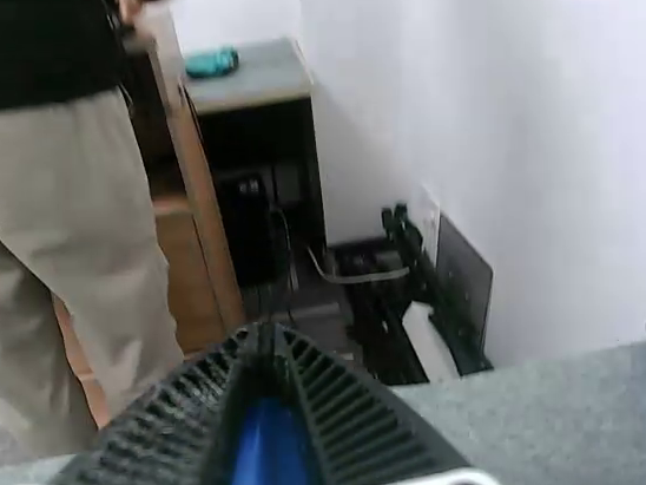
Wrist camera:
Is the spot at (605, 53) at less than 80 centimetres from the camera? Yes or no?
Yes
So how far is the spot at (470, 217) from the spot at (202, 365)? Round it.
83 centimetres
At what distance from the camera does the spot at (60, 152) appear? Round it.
59 centimetres
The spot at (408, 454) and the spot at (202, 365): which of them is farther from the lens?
The spot at (202, 365)
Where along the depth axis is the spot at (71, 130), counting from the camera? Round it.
59 centimetres
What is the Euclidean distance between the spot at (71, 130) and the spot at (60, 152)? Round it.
3 centimetres
